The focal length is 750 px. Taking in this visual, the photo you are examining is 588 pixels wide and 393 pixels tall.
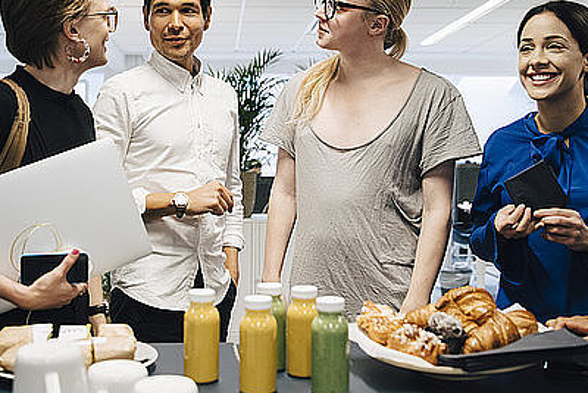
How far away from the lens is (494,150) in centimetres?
208

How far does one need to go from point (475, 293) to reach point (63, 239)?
75 cm

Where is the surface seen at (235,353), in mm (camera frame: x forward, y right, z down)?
(1400, -107, 290)

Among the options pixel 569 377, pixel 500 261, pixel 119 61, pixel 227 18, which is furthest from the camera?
pixel 119 61

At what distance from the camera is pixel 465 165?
18.4 ft

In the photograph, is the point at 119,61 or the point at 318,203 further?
the point at 119,61

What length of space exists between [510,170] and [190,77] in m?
0.98

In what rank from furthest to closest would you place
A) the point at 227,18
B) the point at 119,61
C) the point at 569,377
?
the point at 119,61 > the point at 227,18 > the point at 569,377

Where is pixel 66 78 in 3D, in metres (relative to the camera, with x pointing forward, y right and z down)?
(1.67, -0.51, -0.26)

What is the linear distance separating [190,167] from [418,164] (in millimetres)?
668

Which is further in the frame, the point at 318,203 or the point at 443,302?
the point at 318,203

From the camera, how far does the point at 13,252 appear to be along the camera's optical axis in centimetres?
138

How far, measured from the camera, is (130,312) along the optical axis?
2113mm

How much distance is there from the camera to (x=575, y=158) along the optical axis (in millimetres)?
1937

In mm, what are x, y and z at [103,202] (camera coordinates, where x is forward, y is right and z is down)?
(1392, -353, 11)

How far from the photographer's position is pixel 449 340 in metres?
1.22

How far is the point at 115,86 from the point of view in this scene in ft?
7.14

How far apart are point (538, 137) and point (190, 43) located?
104 centimetres

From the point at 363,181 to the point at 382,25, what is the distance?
17.0 inches

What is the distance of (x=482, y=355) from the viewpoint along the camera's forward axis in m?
1.16

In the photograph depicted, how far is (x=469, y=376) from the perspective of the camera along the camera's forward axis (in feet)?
3.84

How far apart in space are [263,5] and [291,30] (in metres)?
1.45

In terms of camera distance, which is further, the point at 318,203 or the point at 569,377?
the point at 318,203
